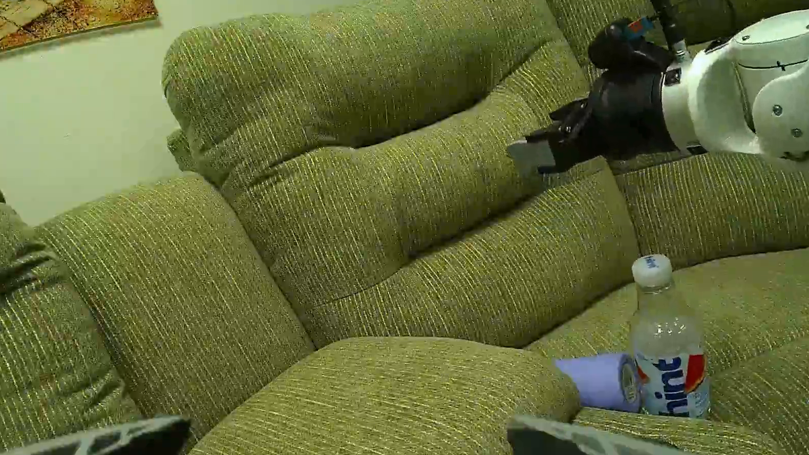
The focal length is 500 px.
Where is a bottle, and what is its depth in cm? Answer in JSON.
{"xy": [666, 349], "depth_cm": 46.3}
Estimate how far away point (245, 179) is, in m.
0.763
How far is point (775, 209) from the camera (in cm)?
79.0
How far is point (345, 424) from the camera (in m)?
0.477
